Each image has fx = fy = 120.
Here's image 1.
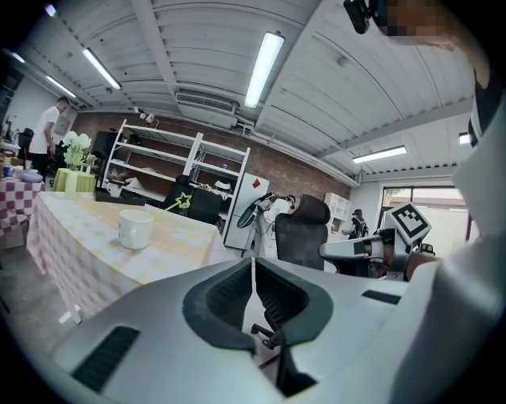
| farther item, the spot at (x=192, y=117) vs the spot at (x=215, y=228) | The spot at (x=192, y=117). |
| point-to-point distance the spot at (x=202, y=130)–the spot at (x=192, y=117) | 1.3 feet. |
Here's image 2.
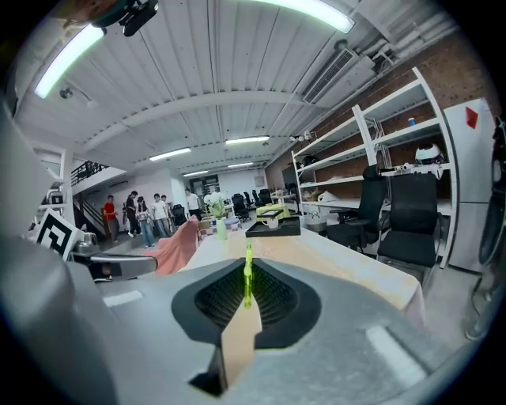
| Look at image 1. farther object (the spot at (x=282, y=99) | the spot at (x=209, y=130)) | The spot at (x=209, y=130). |
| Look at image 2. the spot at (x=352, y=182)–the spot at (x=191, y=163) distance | 18.2 feet. |
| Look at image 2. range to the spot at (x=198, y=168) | 16.1 feet. |
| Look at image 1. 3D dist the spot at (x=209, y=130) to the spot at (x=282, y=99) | 5.9 feet. |
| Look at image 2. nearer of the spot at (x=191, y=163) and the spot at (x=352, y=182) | The spot at (x=352, y=182). |
